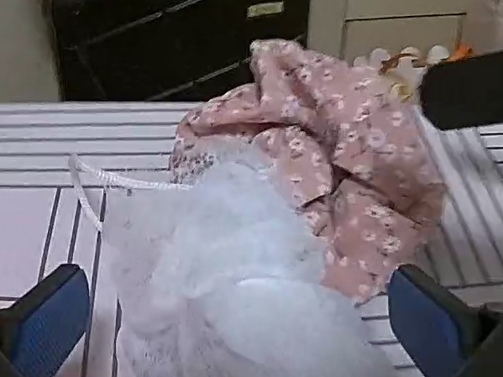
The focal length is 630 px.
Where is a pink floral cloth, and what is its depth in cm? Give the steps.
Location: (348, 151)
Opposite edges: (234, 89), (425, 233)
Span in the image = √((425 − 234)² + (233 − 89)²) = 239 px
Actual span ≈ 8.9 cm
Distance from the camera = focal length × actual span / span in the image = 630 × 8.9 / 239 = 23.5 cm
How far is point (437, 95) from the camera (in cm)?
16.4
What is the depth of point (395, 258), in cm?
21.6
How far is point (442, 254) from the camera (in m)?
0.23
